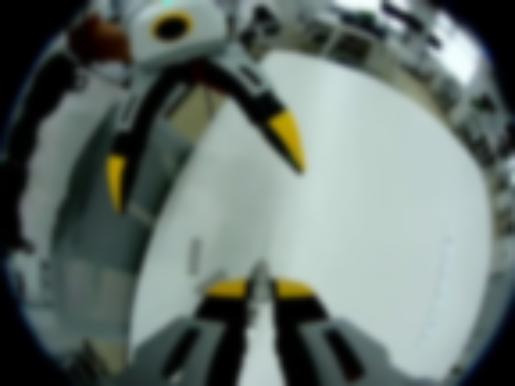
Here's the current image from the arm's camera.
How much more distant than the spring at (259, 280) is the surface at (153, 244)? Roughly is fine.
Roughly 5 inches

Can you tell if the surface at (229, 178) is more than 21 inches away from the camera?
No

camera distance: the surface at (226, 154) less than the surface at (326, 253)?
No

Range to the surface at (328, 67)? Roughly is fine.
Roughly 15 inches

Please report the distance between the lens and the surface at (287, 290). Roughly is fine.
Roughly 3 inches

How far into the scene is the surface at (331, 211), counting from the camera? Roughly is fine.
Roughly 9 inches

